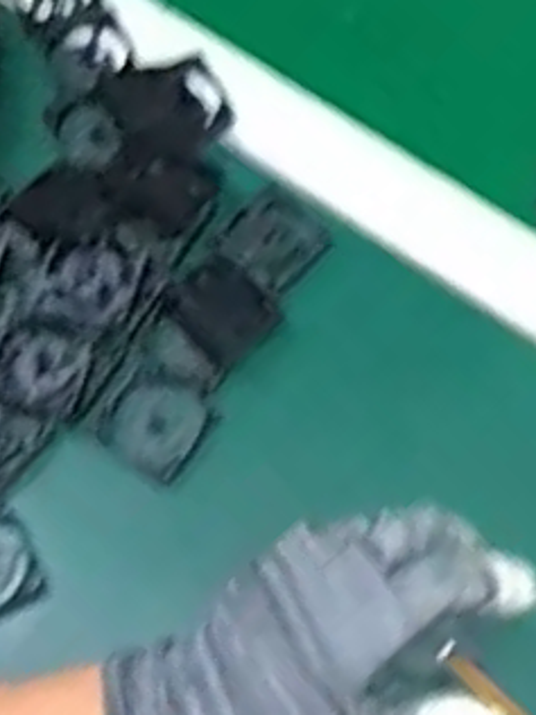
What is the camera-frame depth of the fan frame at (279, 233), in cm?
56.5
